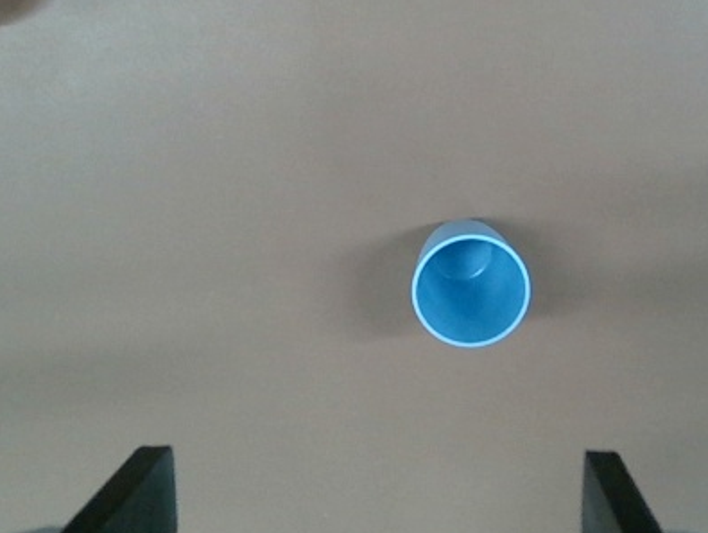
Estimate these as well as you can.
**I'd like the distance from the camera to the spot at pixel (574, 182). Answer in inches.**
Approximately 20.9 in

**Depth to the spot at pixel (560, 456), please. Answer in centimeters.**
Approximately 60.1 cm

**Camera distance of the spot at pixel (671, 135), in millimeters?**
Approximately 513 mm

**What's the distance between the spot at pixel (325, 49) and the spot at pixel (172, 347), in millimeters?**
Approximately 276 mm

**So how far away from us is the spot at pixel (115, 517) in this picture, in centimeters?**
Approximately 13.1 cm

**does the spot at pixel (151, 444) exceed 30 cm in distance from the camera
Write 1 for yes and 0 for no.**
1

